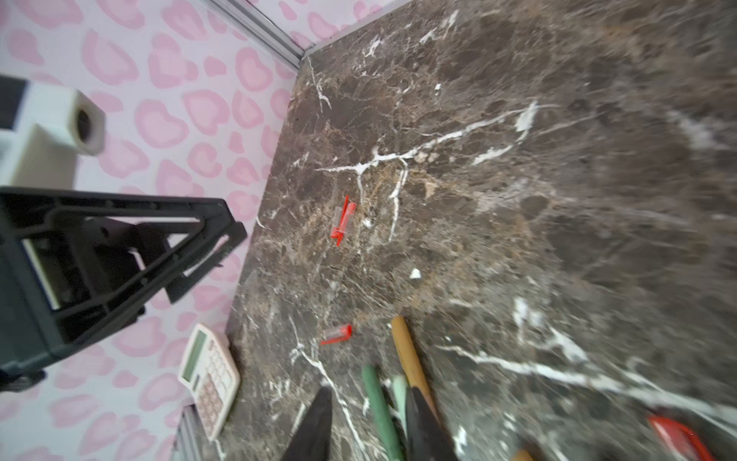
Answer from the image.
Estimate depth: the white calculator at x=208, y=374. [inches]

17.5 inches

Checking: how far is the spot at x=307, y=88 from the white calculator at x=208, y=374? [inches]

19.5 inches

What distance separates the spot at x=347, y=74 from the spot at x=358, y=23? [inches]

3.2 inches

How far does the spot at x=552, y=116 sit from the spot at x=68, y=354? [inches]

11.3 inches

